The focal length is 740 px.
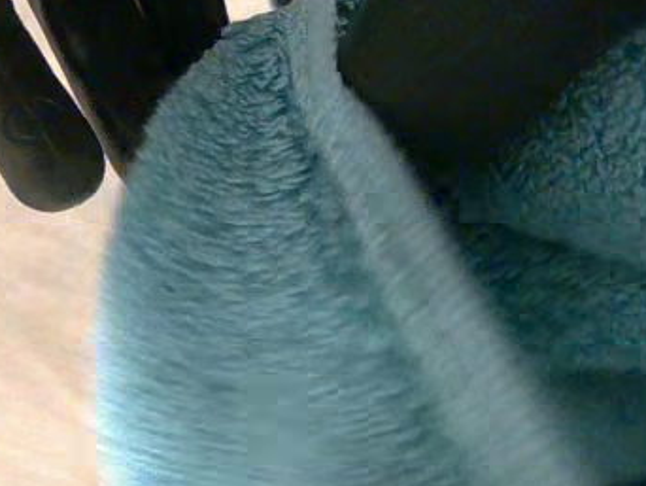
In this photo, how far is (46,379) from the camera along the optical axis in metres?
0.571

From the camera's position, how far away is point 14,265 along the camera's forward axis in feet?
1.874

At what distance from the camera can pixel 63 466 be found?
56.9 centimetres

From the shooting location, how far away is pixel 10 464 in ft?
1.806

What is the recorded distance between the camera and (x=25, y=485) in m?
0.553

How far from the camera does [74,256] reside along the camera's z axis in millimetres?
595
